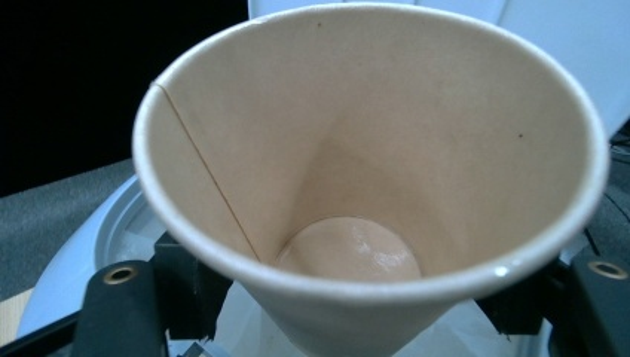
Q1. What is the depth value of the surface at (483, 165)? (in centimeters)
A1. It's about 9.1 cm away.

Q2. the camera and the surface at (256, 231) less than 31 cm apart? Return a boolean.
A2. True

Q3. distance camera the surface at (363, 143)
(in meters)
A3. 0.136 m, roughly.

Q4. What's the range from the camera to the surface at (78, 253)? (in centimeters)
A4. It's about 12.7 cm away.

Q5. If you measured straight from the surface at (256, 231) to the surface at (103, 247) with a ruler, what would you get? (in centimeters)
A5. Best guess: 6.4 cm.

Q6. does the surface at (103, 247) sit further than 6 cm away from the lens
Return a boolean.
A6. True

